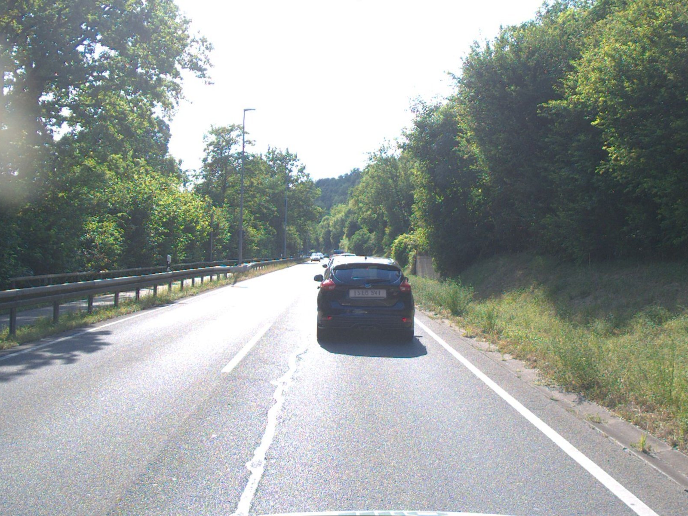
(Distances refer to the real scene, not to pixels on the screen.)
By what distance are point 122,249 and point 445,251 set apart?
13.3m

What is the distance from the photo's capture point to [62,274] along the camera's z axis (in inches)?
880

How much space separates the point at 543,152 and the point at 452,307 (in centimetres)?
516

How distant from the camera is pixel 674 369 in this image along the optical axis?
824 centimetres

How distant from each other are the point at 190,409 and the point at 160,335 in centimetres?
641

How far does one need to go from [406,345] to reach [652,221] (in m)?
6.47

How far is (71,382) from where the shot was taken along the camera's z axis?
27.1ft

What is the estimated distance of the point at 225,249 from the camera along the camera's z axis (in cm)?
5882

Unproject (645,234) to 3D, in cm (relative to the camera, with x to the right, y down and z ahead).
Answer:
(664, -49, 1517)

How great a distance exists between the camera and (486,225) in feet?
93.7

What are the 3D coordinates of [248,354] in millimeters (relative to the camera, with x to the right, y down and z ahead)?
(-1447, 1385, 10527)

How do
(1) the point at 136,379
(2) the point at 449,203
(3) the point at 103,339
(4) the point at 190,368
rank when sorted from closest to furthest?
(1) the point at 136,379 < (4) the point at 190,368 < (3) the point at 103,339 < (2) the point at 449,203

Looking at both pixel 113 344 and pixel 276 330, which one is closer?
pixel 113 344

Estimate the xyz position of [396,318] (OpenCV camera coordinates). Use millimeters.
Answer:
(904, 992, 11851)

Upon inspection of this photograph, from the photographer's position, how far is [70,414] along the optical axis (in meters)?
6.63

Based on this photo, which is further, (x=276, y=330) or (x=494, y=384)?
(x=276, y=330)

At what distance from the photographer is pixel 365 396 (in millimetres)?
7441

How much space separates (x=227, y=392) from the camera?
24.9 ft

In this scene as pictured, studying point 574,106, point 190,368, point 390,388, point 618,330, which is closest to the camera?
point 390,388

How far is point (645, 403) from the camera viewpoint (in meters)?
7.11

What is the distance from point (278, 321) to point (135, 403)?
8423 millimetres

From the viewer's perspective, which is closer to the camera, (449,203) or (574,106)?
(574,106)

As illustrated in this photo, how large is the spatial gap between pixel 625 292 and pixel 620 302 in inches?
18.9
